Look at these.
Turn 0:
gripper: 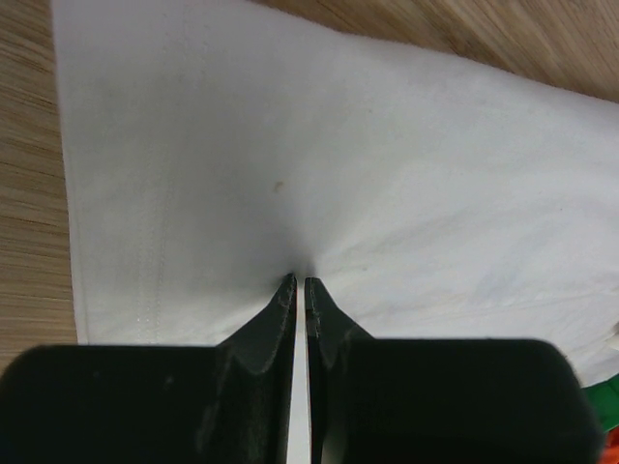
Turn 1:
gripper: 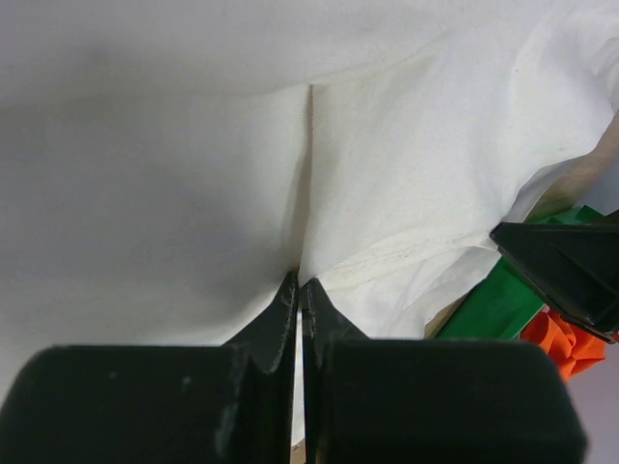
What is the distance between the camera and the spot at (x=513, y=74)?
17.1 centimeters
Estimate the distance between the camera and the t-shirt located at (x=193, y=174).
9.9 centimeters
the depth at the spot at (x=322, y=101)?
11.3 centimeters
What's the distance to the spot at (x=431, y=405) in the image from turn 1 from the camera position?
3.0 centimeters
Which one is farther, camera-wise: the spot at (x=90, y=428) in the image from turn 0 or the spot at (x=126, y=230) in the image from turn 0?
The spot at (x=126, y=230) in the image from turn 0
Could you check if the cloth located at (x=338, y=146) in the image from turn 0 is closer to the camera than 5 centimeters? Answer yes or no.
No
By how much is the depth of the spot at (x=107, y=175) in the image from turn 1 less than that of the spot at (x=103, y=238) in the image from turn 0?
2.3 centimeters
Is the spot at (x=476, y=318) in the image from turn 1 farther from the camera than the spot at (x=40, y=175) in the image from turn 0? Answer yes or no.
Yes
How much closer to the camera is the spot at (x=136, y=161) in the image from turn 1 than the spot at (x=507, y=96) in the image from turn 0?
3.4 centimeters
